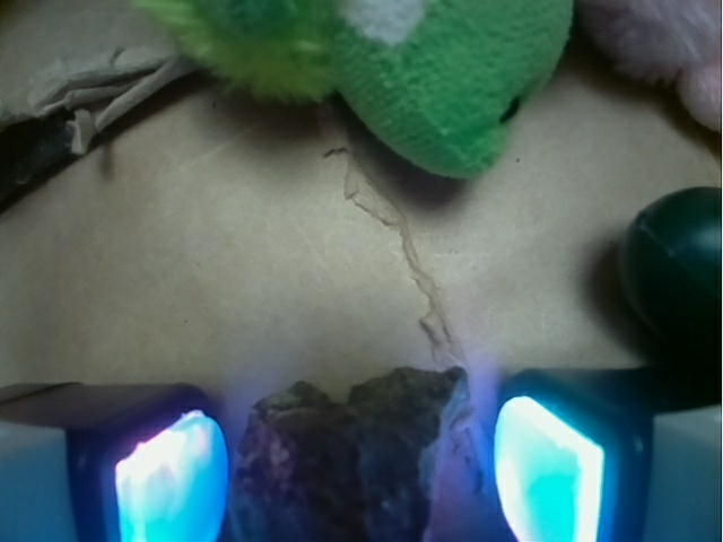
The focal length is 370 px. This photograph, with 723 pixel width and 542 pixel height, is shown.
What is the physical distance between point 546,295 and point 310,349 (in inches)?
1.70

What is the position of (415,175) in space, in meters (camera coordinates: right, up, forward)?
(0.013, 0.019, 0.068)

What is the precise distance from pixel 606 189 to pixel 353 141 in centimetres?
4.7

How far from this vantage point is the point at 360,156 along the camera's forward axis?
6.9cm

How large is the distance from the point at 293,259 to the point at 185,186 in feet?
0.086

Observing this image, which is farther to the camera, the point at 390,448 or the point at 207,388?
the point at 207,388

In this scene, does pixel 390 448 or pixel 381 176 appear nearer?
pixel 390 448

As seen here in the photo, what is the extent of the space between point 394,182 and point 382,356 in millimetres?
32

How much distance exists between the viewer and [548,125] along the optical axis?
0.067 metres

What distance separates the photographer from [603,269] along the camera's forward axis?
0.211 feet

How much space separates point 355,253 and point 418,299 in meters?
0.014

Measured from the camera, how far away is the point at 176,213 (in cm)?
7.2

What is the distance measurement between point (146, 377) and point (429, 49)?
0.238ft

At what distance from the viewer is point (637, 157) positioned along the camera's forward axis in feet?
0.214

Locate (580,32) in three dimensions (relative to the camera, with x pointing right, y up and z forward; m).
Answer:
(0.046, 0.048, 0.067)

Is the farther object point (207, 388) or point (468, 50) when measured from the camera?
point (207, 388)

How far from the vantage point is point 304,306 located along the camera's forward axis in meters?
0.069

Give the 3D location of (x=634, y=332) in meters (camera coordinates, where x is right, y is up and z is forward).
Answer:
(0.051, -0.010, 0.063)

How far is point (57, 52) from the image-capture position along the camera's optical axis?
78 millimetres

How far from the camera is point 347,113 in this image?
0.070 m

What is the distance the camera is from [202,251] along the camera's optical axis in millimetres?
71
